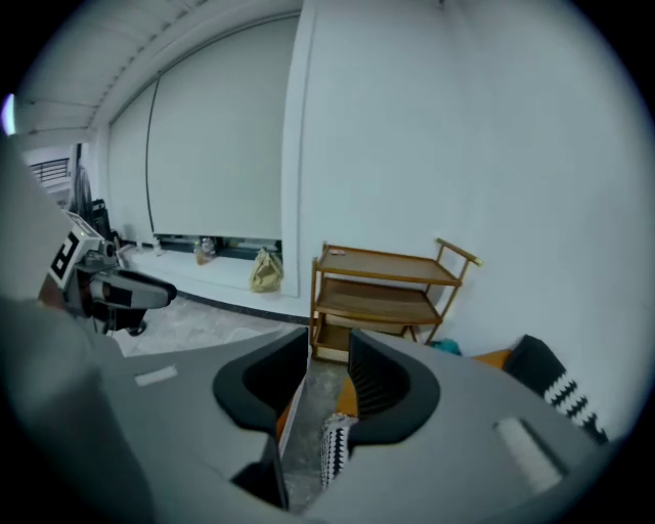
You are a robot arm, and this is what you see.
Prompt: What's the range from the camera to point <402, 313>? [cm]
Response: 73 centimetres.

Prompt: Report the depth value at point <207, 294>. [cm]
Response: 119 centimetres.

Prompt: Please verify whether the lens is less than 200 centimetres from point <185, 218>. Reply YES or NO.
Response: YES.

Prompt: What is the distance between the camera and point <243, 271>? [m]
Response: 1.20 metres.

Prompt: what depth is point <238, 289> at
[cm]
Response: 111 centimetres.

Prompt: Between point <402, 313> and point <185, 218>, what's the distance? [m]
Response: 1.86 metres.

